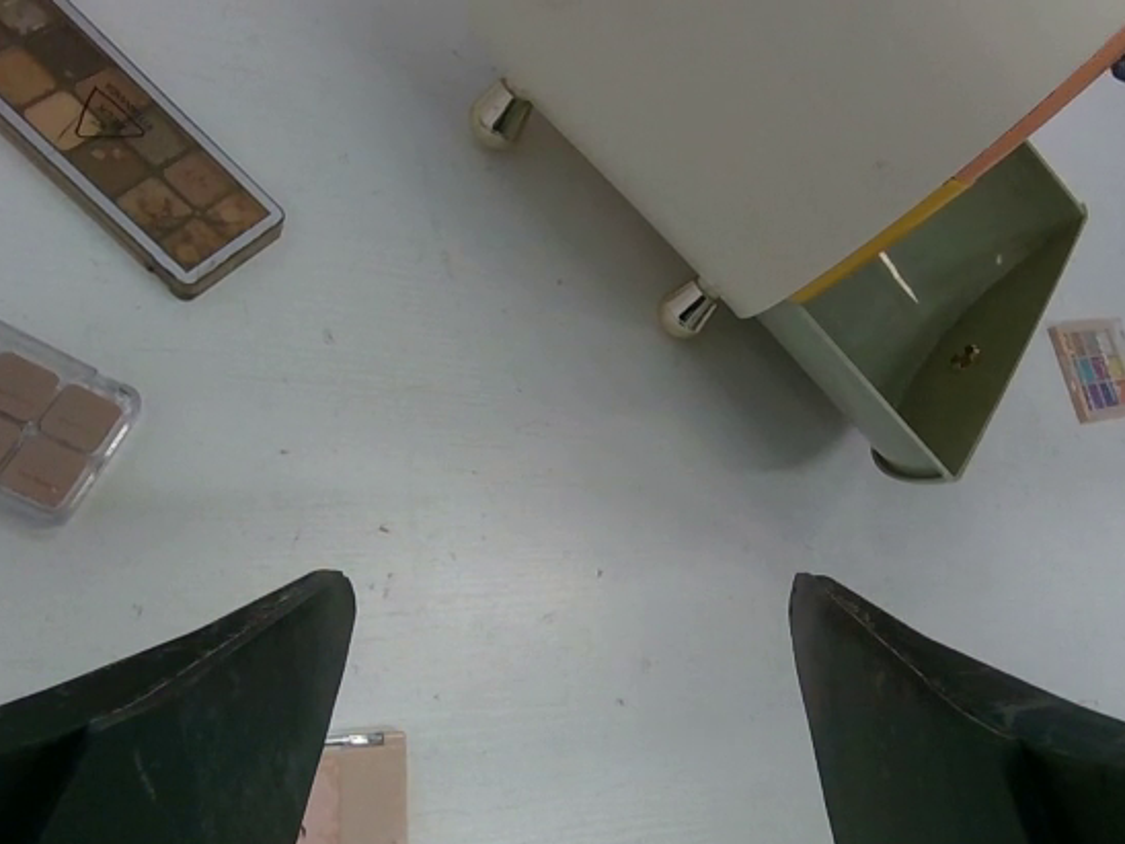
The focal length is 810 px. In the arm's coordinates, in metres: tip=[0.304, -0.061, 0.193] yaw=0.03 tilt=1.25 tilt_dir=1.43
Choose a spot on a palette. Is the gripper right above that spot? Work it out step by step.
Palette: at (40, 70)
Where the gripper would land: (364, 680)
Error right in the image ~ -0.141 m
Error up in the image ~ 0.208 m
Image right, in the arm's axes = (cos(yaw), sin(yaw)) = (cos(0.03), sin(0.03)) = (1.000, 0.030)
Image up, in the arm's axes = (-sin(yaw), cos(yaw)) = (-0.030, 1.000)
Move = error right * image right + error up * image up = -0.141 * (1.000, 0.030) + 0.208 * (-0.030, 1.000) = (-0.147, 0.204) m
Goal = tip + move = (0.304, -0.061) + (-0.147, 0.204) = (0.157, 0.143) m
Length of the move = sqrt((-0.147)**2 + 0.204**2) = 0.251 m
Lined up (within 0.02 m)? 0.251 >= 0.02, so no
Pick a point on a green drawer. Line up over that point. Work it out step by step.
Green drawer: at (914, 343)
Where the gripper would land: (364, 680)
Error right in the image ~ 0.281 m
Error up in the image ~ 0.200 m
Image right, in the arm's axes = (cos(yaw), sin(yaw)) = (cos(0.03), sin(0.03)) = (1.000, 0.030)
Image up, in the arm's axes = (-sin(yaw), cos(yaw)) = (-0.030, 1.000)
Move = error right * image right + error up * image up = 0.281 * (1.000, 0.030) + 0.200 * (-0.030, 1.000) = (0.275, 0.208) m
Goal = tip + move = (0.304, -0.061) + (0.275, 0.208) = (0.579, 0.147) m
Length of the move = sqrt(0.275**2 + 0.208**2) = 0.345 m
Already lined up (within 0.02 m)? 0.345 >= 0.02, so no
